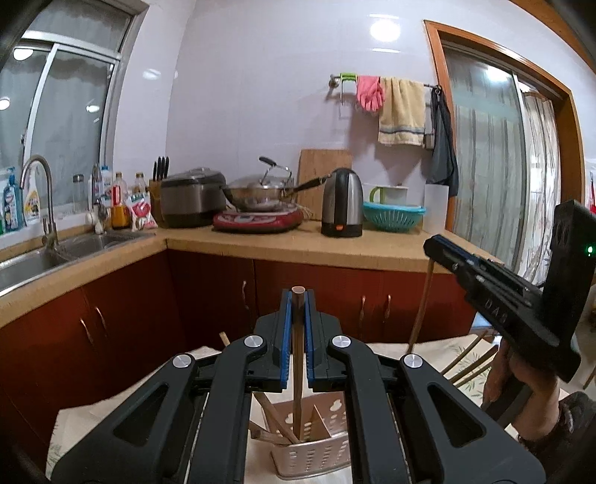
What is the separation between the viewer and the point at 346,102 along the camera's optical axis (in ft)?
3.28

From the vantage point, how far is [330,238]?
2.452 ft

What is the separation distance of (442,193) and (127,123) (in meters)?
1.66

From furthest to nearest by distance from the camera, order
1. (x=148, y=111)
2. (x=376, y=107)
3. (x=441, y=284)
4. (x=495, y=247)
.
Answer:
(x=495, y=247) > (x=148, y=111) > (x=376, y=107) > (x=441, y=284)

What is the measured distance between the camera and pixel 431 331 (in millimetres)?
601

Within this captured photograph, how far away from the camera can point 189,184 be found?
818 millimetres

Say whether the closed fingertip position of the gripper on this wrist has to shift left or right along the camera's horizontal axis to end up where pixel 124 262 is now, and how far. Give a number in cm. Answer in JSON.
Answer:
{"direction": "left", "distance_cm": 51.9}

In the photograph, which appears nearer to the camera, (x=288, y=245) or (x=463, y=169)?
(x=288, y=245)

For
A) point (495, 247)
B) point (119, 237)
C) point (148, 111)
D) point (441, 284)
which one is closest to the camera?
point (441, 284)

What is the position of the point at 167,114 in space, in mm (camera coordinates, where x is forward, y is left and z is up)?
(1225, 910, 877)

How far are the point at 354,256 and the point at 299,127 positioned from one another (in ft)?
2.67

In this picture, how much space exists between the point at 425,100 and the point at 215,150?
1193 mm

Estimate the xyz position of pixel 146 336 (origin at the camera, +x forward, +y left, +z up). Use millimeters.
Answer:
(613, 523, -329)

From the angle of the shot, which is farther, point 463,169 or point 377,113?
point 463,169

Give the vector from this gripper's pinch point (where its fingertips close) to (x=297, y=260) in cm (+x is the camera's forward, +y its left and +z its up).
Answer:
(49.3, 0.3, -1.8)

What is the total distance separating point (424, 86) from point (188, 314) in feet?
4.95

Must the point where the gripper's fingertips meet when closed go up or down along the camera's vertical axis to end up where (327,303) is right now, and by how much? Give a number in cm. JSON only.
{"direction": "down", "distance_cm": 14.6}

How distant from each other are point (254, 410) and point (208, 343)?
57.7 cm

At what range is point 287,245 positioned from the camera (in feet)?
2.17

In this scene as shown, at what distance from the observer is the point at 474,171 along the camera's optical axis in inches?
44.36

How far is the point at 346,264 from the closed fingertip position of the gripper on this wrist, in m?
0.48

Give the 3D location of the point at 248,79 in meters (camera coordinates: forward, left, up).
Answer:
(1.075, 0.294, 0.940)

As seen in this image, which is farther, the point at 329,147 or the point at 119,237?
the point at 329,147

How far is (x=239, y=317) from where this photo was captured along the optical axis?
2.398 ft

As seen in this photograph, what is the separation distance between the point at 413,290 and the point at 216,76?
1535 millimetres

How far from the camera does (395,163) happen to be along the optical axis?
40.19 inches

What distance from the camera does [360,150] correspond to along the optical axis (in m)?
1.05
